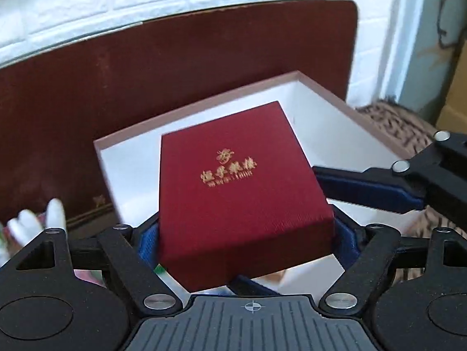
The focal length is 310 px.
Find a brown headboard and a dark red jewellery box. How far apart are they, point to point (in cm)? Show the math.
Brown headboard: at (6, 142), depth ≈ 26.5 cm
Dark red jewellery box: at (243, 204), depth ≈ 11.9 cm
Difference across the image ≈ 26.8 cm
Depth difference = 26.5 - 11.9 = 14.6 cm
Straight-line distance = √(difference across the image² + depth difference²) = √(26.8² + 14.6²) = 30.5 cm
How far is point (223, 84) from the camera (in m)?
0.405
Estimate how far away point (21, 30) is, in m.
0.244
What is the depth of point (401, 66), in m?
0.711
